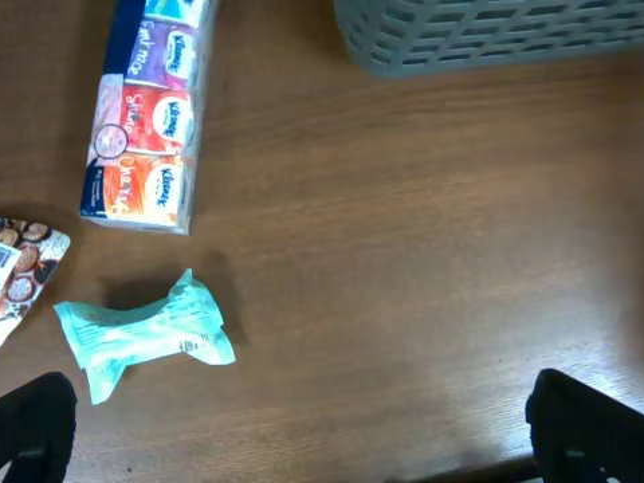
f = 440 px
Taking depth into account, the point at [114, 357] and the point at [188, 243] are 10.8 cm apart.
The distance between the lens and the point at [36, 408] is 7.6 cm.
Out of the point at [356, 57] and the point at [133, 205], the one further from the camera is the point at [356, 57].
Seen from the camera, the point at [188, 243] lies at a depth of 37.6 cm.
